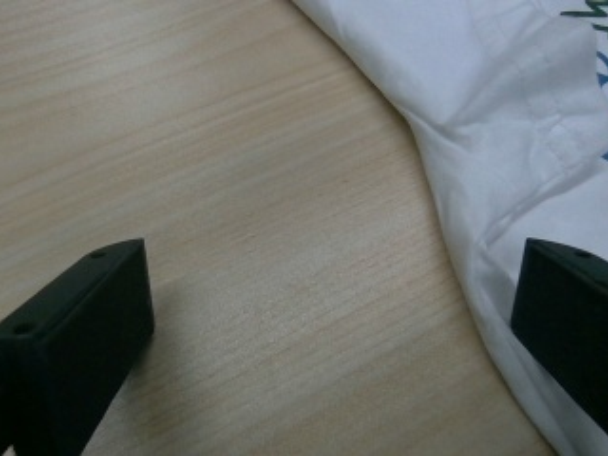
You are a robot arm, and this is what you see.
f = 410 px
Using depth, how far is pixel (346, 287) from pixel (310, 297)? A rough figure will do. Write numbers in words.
One centimetre.

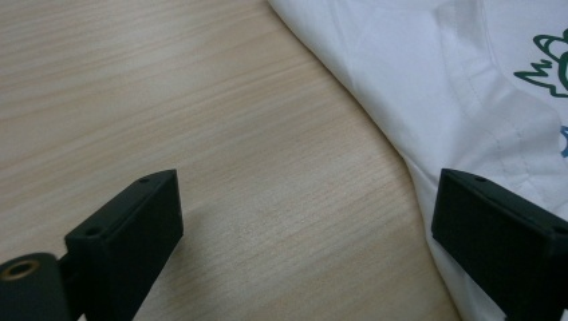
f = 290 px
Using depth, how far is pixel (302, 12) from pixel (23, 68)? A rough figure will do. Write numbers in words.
Fourteen centimetres.

